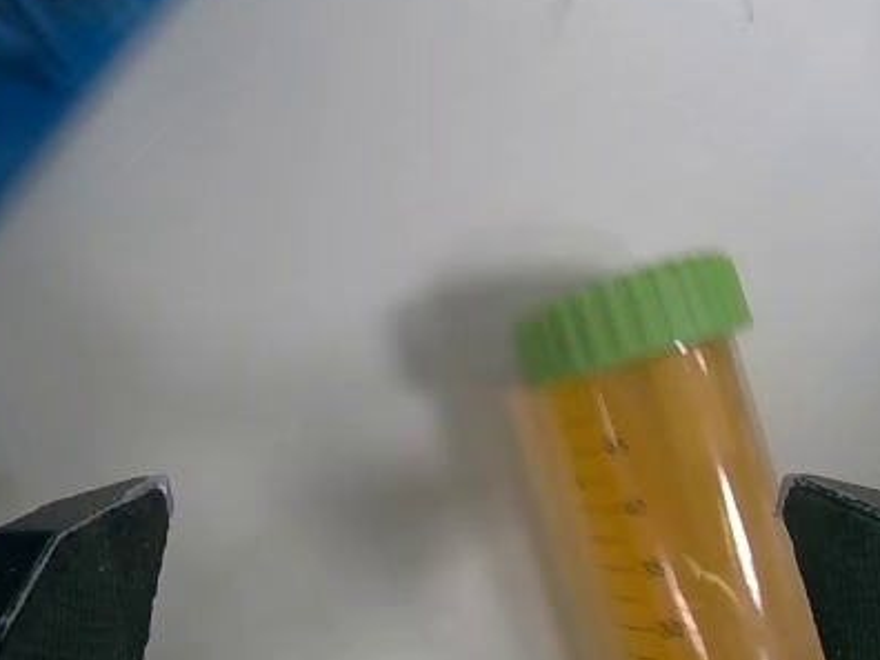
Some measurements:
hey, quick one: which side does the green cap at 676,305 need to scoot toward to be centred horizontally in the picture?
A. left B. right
A
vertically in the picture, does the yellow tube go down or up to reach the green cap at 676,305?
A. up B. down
A
